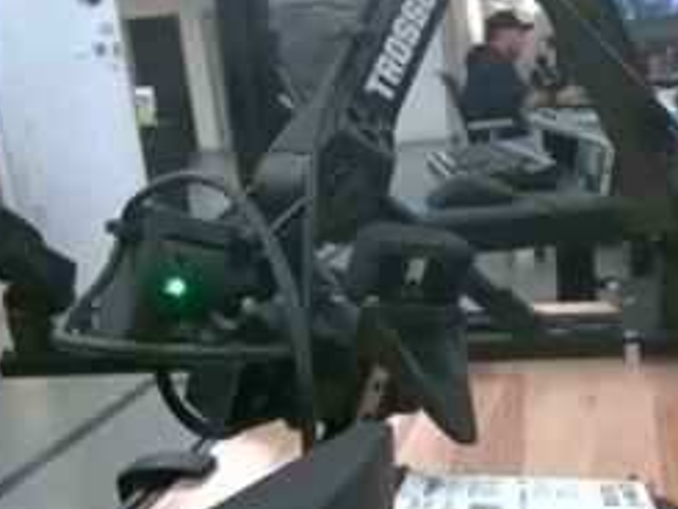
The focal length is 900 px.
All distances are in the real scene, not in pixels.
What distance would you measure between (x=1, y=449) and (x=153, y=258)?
2.797m

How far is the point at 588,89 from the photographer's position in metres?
0.662

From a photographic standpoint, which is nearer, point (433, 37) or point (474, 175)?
point (433, 37)

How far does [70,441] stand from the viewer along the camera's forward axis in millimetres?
3047

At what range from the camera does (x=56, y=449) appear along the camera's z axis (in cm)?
299.1

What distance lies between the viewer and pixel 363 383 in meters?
0.468

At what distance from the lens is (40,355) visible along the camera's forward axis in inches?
36.37

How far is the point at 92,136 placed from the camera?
3402 mm

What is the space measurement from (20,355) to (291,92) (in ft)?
1.213

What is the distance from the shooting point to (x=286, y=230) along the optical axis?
510mm

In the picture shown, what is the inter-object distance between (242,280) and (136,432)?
2684mm

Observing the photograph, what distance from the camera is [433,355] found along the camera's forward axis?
0.436 meters

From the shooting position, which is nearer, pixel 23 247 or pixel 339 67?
pixel 339 67

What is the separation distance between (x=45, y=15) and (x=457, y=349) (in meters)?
3.120

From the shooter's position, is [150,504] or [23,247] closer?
[150,504]

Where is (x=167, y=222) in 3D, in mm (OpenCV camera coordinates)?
(-86, -16, 506)

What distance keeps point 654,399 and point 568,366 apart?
11.1 centimetres

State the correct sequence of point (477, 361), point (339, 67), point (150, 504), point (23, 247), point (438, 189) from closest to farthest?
point (339, 67), point (150, 504), point (477, 361), point (23, 247), point (438, 189)

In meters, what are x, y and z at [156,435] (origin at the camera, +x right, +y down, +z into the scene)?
(-0.559, 0.580, 3.018)

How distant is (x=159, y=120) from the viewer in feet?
15.631

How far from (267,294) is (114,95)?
10.004 ft

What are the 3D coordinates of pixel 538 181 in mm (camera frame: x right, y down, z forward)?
(288, -106, 1274)

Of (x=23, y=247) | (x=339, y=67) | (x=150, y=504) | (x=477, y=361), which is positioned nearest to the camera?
(x=339, y=67)
